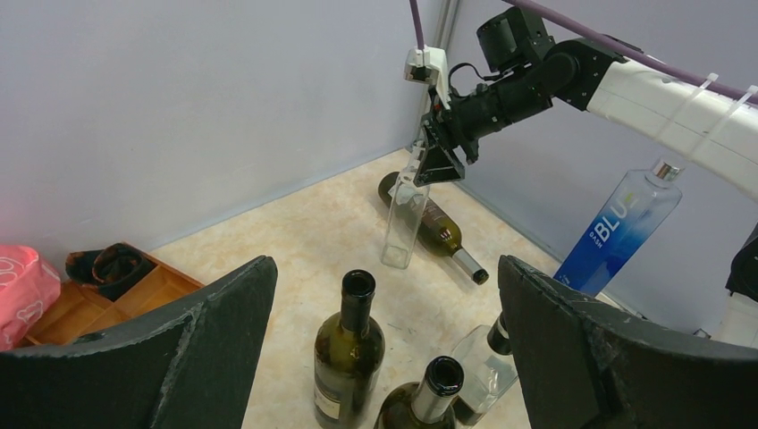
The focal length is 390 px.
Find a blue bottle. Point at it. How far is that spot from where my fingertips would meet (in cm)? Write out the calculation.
Where the fingertips would meet: at (385, 264), depth ≈ 14.9 cm
Blue bottle: at (621, 228), depth ≈ 58.1 cm
Forward = object depth - fingertip depth = 58.1 - 14.9 = 43.2 cm
Right of the fingertips ≈ 35.8 cm
Down from the fingertips ≈ 0.2 cm
Straight-line distance = sqrt(forward^2 + right^2 + down^2) = sqrt(43.2^2 + 35.8^2 + 0.2^2) = 56.1 cm
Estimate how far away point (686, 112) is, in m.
0.332
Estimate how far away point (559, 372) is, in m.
0.097
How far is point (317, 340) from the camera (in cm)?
39.4
